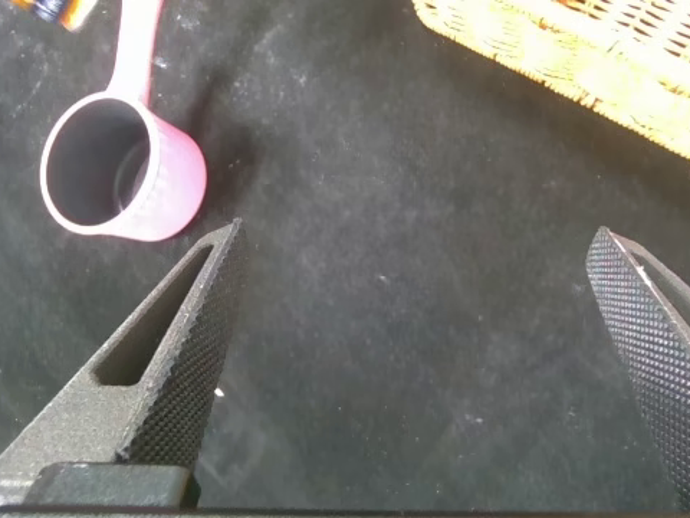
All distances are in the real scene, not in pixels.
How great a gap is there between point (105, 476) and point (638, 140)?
0.27 m

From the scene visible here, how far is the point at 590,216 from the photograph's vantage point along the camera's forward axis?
0.24 metres

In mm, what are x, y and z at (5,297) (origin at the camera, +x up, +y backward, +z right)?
(-30, -386, -266)

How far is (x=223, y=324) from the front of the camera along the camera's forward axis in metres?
0.11

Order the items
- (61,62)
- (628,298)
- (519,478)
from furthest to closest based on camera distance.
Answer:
1. (61,62)
2. (519,478)
3. (628,298)

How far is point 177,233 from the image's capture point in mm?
333

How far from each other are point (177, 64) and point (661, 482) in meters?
0.40

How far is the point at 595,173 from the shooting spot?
0.24 meters

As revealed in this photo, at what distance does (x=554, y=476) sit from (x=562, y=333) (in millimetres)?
75

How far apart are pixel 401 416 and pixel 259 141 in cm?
19.8

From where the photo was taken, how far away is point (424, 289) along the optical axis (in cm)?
26.7

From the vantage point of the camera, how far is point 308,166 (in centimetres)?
30.2

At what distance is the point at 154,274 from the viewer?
337 millimetres

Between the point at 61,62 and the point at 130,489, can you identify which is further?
the point at 61,62

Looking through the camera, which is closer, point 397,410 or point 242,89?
point 397,410

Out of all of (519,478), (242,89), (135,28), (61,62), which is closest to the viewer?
(519,478)

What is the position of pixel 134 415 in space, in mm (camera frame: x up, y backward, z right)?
(-25, -77, -33)

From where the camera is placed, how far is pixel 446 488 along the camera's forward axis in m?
0.25

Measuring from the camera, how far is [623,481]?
0.22 metres

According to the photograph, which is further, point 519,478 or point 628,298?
point 519,478

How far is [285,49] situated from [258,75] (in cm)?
2.5

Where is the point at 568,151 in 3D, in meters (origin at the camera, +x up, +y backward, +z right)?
(0.058, -0.244, 0.122)

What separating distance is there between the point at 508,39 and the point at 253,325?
8.78 inches
